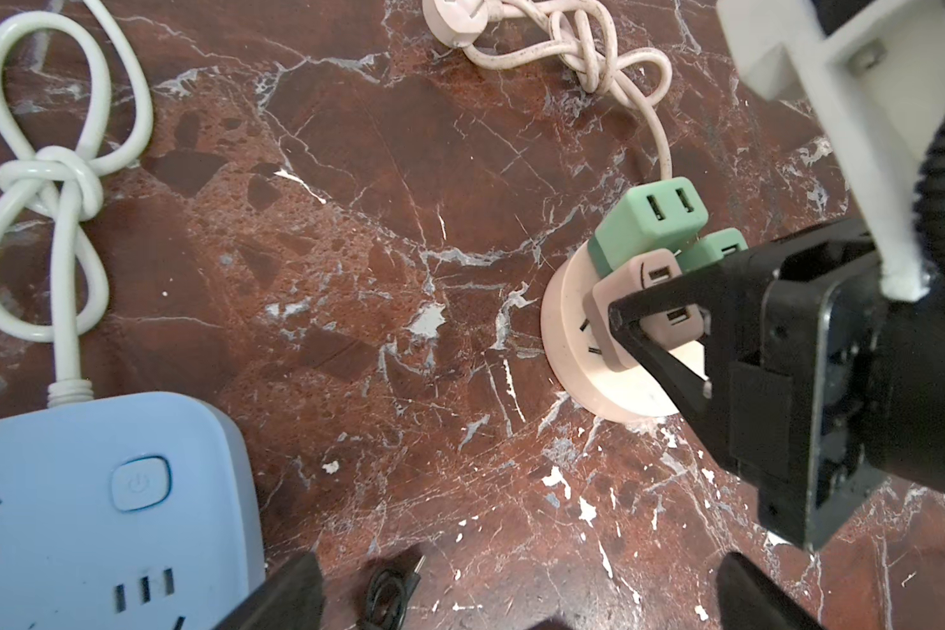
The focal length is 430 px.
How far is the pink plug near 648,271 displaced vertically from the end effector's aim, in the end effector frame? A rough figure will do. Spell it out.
Three centimetres up.
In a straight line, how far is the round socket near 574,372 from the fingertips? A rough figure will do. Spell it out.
Thirteen centimetres.
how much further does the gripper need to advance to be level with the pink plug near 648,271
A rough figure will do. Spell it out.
Twelve centimetres.
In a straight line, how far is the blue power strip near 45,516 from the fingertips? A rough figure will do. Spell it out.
Fifteen centimetres.
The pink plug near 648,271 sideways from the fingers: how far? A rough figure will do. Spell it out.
Six centimetres to the right.
